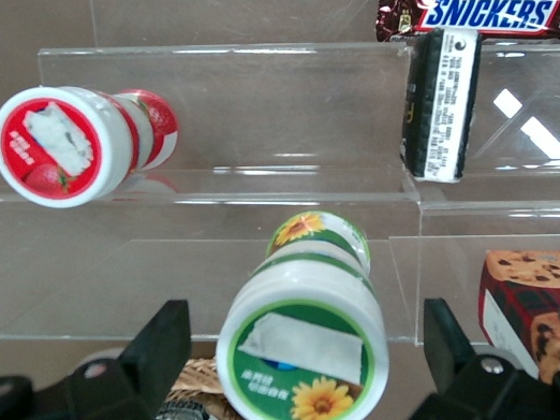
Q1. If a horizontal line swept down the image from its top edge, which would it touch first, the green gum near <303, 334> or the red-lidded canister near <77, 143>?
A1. the red-lidded canister

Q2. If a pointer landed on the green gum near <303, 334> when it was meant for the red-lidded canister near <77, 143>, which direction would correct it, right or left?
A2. left

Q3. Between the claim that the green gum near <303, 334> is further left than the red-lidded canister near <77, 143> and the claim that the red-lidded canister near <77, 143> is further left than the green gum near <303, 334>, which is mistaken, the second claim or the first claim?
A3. the first claim

